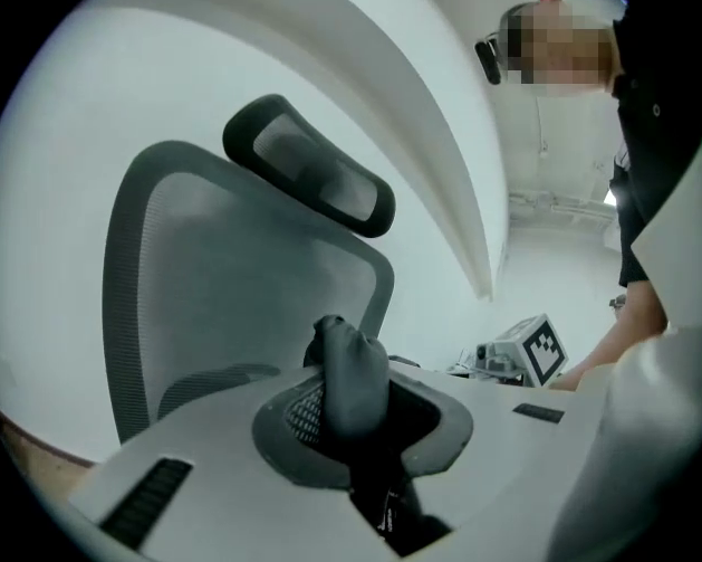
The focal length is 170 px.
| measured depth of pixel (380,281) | 41cm. |
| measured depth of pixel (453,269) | 96cm. |
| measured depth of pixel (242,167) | 20cm. |
